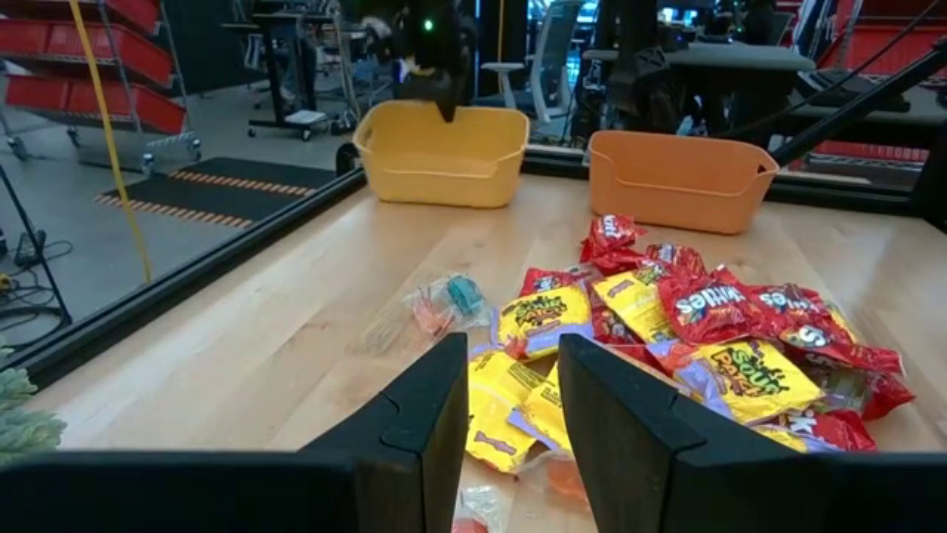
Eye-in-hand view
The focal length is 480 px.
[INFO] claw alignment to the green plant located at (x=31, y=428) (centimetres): left 17.1, down 5.6
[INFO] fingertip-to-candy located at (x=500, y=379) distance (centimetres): 19.4
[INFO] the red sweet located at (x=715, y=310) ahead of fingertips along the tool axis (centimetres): 19.1
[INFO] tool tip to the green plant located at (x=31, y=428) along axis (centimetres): 4.5
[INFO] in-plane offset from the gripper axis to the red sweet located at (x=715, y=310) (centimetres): right 14.5, down 7.6
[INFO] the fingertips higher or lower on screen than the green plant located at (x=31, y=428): higher
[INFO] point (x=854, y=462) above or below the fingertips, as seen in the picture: below
